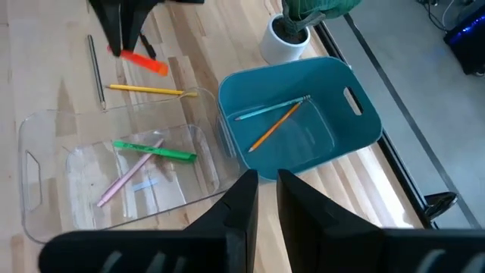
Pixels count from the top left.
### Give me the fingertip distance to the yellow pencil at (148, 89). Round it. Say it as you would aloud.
forty-three centimetres

